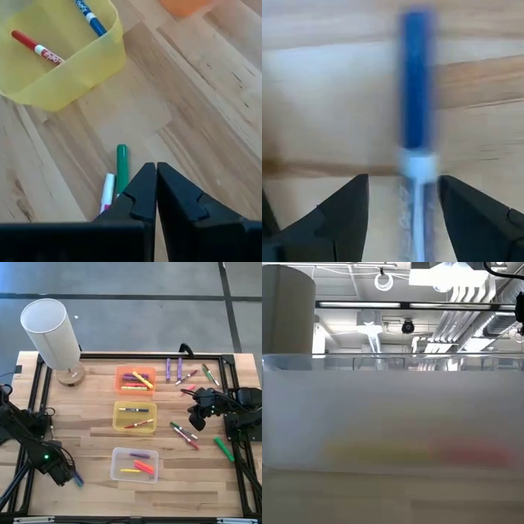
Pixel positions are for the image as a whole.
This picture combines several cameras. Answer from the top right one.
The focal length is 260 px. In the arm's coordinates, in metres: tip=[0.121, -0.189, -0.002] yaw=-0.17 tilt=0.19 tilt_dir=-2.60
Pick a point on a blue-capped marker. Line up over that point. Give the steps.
Blue-capped marker: at (413, 157)
Spot straight below the gripper: (411, 181)
Offset right in the picture: about 0.001 m
Offset up in the picture: about 0.013 m
Picture right, in the arm's axes = (cos(yaw), sin(yaw)) = (cos(-0.17), sin(-0.17)) = (0.986, -0.169)
Picture up, in the arm's axes = (-sin(yaw), cos(yaw)) = (0.169, 0.986)
Move = offset right * picture right + offset up * picture up = 0.001 * (0.986, -0.169) + 0.013 * (0.169, 0.986) = (0.003, 0.013) m
Goal = tip + move = (0.121, -0.189) + (0.003, 0.013) = (0.124, -0.176) m
Distance to move = sqrt(0.003^2 + 0.013^2) = 0.013 m
Lined up already (within 0.02 m)? 0.013 < 0.02, so yes
